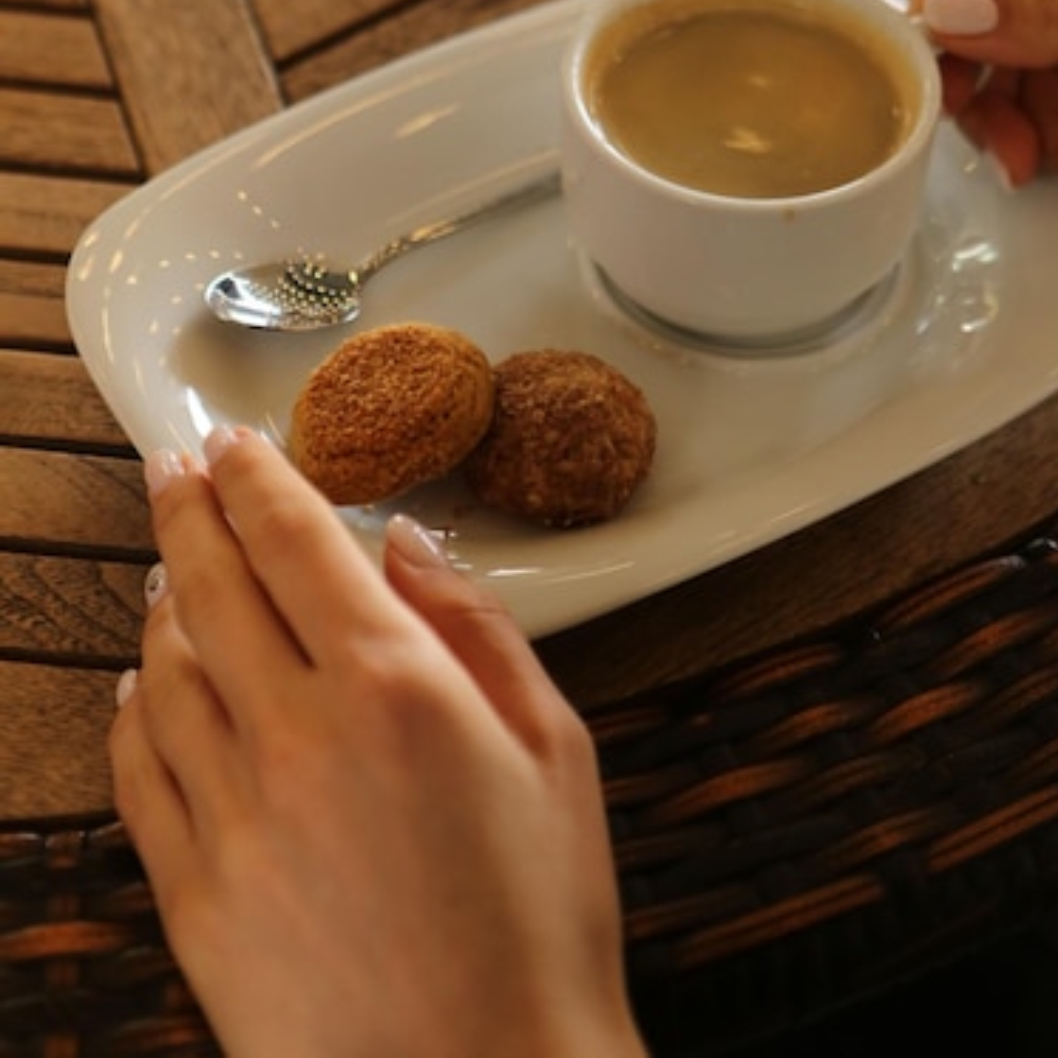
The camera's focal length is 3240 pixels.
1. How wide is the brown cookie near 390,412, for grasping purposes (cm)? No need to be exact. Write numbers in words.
five centimetres
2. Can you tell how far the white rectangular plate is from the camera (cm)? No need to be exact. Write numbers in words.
seventy-eight centimetres
